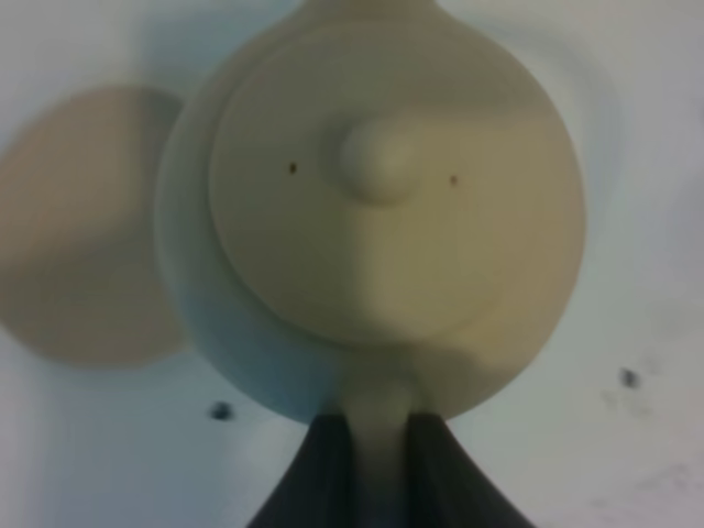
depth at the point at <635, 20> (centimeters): 23.8
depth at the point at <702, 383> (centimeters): 21.8
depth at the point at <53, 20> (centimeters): 24.7
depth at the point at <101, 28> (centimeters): 24.5
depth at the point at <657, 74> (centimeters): 23.4
